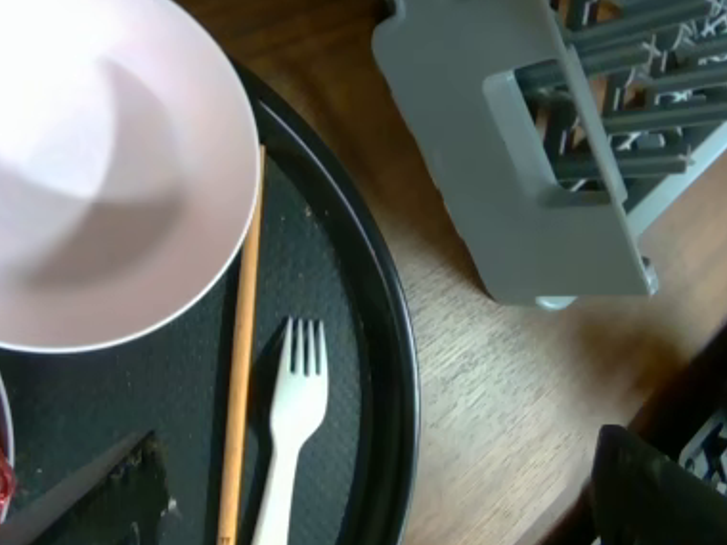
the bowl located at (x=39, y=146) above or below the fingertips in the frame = above
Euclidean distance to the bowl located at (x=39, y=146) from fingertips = 19.2 cm
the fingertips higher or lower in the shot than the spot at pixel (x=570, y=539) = higher
